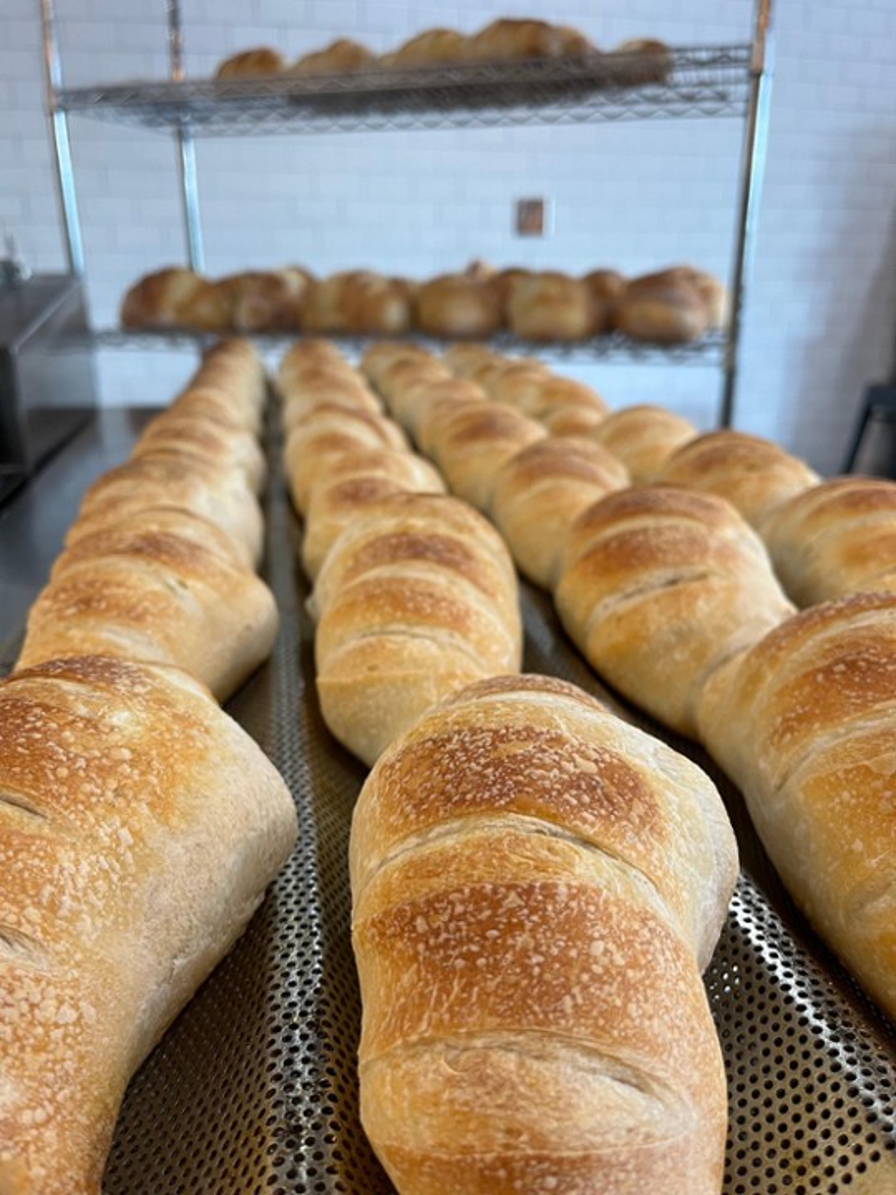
<question>Depth of the metal shelf at (435, 95) from the viewer? Reply in plain English.</question>
<answer>The metal shelf at (435, 95) appears at a camera distance of 241cm.</answer>
<question>how long is the thing, the metal shelf at (435, 95)
Reply in plain English.</question>
<answer>Along its longest axis, the metal shelf at (435, 95) measures 119cm.</answer>
